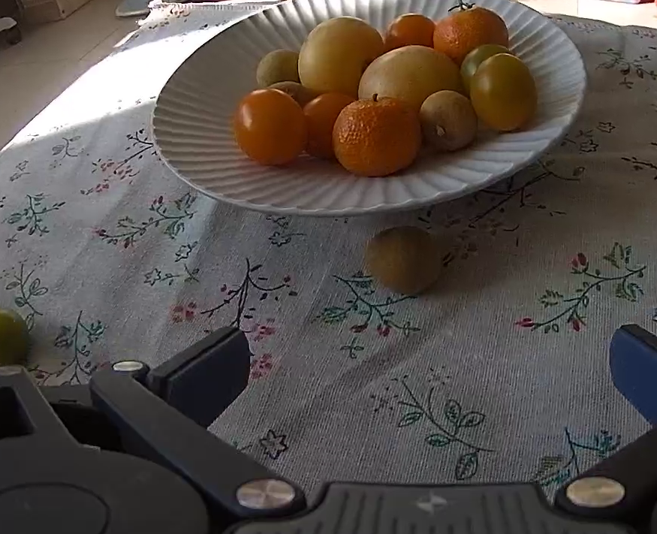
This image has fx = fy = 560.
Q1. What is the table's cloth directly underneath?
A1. The cloth is under a white fluted plate and a loose round brown fruit.

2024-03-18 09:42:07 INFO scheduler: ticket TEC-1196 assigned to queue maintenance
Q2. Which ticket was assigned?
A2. The assigned ticket was TEC-1196.

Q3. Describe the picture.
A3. A gripper's dark jaws reach over a table with a floral cloth, where a white plate holds assorted round fruits and a few more lie loose.

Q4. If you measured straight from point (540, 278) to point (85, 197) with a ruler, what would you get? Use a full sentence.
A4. The actual distance between point (540, 278) and point (85, 197) is close to 23.1 cm.

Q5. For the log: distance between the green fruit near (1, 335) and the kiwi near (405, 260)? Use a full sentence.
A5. The straight-line distance between the green fruit near (1, 335) and the kiwi near (405, 260) is 17.1 cm.

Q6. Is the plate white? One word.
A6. Yes

